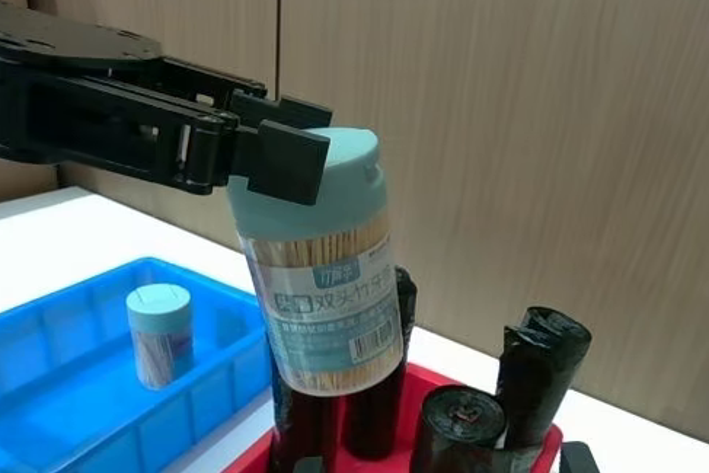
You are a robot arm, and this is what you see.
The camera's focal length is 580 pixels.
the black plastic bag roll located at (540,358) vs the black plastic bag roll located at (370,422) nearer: black plastic bag roll located at (540,358)
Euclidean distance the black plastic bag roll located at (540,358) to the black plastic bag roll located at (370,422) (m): 0.15
